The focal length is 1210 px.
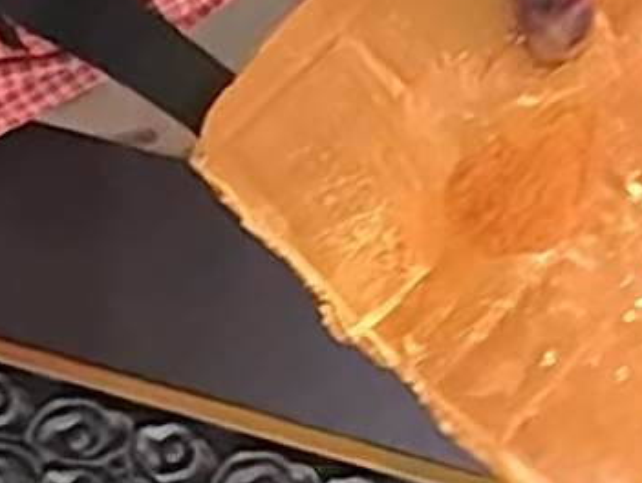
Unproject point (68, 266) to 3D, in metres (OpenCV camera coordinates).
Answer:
(-0.118, 0.011, 0.583)

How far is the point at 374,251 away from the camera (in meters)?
0.360

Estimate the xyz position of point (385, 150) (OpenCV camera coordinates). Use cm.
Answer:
(1.9, -2.7, 36.1)

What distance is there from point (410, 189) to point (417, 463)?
0.219 m

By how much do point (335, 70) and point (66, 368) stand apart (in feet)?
0.871

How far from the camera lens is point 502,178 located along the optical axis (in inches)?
14.17

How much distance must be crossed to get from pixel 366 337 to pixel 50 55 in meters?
0.221

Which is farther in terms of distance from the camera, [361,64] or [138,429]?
[138,429]

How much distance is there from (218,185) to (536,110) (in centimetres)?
9.8

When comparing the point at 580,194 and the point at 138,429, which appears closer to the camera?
the point at 580,194

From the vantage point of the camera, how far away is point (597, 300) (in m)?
0.352

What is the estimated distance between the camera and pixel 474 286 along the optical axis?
357 mm

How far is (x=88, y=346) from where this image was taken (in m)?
0.576

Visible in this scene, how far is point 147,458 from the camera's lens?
22.23 inches

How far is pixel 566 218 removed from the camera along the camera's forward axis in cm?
35.6

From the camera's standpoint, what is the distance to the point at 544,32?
353 mm

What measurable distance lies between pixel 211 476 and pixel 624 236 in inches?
10.74

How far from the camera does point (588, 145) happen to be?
35.7cm

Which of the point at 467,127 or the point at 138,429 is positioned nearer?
the point at 467,127

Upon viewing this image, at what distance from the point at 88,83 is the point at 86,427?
15.7 centimetres

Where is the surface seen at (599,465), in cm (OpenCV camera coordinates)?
(7.9, 6.4, 34.4)
